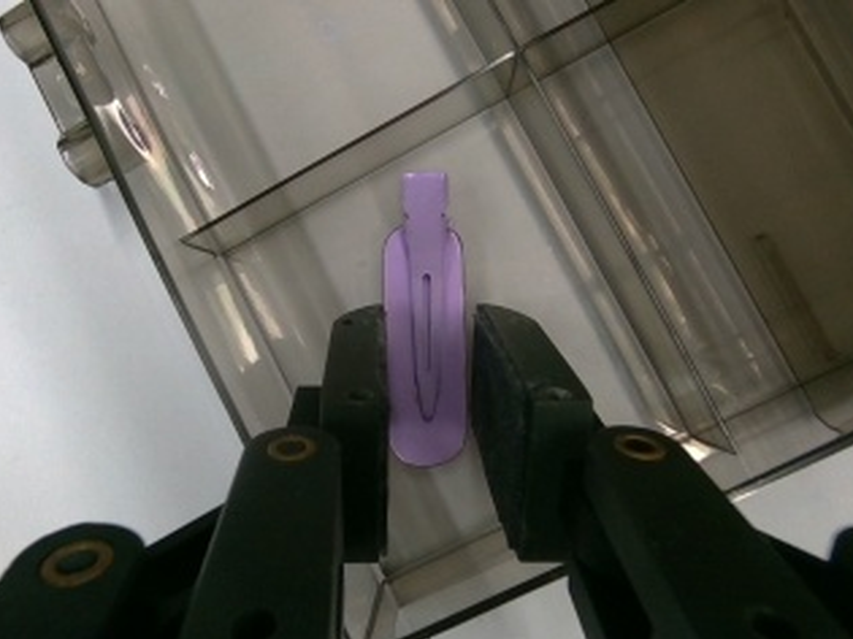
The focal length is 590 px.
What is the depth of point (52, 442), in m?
0.12
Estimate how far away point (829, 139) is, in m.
0.11
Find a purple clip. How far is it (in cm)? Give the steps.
Location: (421, 247)
Edge pixels: (422, 174), (428, 463)
Size in pixels = sqrt((428 - 422)^2 + (463 - 174)^2) = 289 px
Real size: about 4.4 cm
Depth = focal length * real size / size in pixels = 590 * 4.4 / 289 = 9.0 cm
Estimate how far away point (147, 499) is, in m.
0.12
